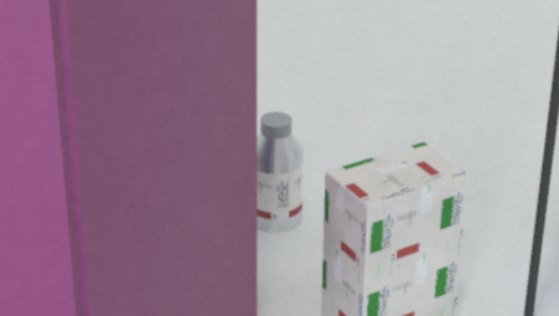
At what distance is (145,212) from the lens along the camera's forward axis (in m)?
0.63

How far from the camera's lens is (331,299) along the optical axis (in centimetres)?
108.1

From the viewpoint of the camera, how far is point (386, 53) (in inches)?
61.86

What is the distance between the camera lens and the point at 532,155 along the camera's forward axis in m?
1.36

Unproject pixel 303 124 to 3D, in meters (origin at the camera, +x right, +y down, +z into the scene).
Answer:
(0.026, -0.037, 1.412)

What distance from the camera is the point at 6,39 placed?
0.47 metres

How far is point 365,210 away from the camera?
0.99 m

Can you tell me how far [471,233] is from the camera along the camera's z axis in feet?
4.02

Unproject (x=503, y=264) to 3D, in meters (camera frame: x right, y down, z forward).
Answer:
(0.209, 0.099, 1.182)

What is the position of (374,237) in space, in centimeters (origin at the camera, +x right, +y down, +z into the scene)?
(7.6, 6.3, 100.6)

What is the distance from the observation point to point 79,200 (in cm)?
51.6

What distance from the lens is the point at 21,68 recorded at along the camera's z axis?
0.48 metres
